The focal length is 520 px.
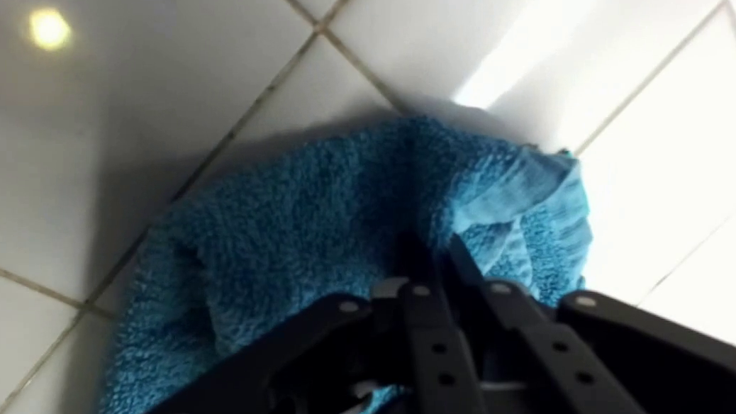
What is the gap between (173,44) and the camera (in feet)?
0.44

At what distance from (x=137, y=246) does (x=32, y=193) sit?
0.106ft

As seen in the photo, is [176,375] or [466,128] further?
[466,128]

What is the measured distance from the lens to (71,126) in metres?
0.13

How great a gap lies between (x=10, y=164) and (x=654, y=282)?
282 mm

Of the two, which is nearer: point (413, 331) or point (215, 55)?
point (413, 331)

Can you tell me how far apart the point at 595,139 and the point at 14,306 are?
0.21m

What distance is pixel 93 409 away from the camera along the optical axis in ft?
0.59

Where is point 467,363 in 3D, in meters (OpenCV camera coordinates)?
(0.018, 0.028, 0.095)

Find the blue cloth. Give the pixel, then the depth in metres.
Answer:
(290, 245), 0.151 metres

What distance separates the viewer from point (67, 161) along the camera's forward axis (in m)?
0.14

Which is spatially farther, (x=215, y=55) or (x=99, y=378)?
(x=99, y=378)

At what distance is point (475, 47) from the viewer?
0.17 meters

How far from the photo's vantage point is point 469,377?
91mm

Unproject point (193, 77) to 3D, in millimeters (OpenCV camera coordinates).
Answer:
(-48, -35, 139)

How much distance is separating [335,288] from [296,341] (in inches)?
1.94

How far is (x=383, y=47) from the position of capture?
6.15 inches

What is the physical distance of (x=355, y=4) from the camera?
14.7 cm
